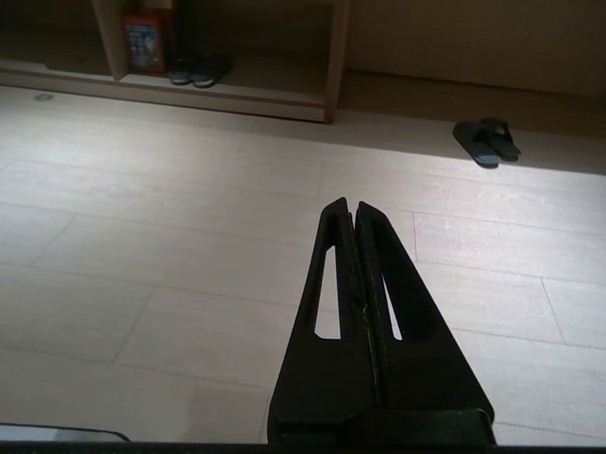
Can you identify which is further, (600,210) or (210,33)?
(210,33)

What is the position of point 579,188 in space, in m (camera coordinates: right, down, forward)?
(0.905, -0.127, 1.283)

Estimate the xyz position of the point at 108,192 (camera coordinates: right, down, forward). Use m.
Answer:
(-0.552, -0.100, 1.180)

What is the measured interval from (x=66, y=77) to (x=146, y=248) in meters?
0.96

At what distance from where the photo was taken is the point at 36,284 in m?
0.93

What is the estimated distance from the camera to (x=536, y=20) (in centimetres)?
162.3

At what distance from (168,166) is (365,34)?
3.547 feet

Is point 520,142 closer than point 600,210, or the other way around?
point 600,210

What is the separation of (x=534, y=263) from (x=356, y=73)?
122.2 centimetres

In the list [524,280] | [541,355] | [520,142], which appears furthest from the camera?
[520,142]

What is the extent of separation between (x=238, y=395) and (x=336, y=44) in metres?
1.10

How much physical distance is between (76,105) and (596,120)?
206.0 cm

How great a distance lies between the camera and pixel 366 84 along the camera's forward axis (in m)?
1.78

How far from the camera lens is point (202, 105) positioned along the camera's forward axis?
61.14 inches

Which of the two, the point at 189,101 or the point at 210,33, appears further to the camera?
the point at 210,33

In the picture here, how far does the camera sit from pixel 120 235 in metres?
1.05

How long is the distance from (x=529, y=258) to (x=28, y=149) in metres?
1.53

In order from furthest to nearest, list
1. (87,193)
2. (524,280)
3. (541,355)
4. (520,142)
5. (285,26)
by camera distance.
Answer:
(285,26), (520,142), (87,193), (524,280), (541,355)

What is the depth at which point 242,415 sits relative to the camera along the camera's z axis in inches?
28.65

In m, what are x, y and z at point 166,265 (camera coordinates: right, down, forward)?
(-0.322, 0.092, 0.982)

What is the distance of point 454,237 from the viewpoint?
3.585 feet

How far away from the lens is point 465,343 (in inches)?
33.31

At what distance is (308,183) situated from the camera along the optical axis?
49.21 inches
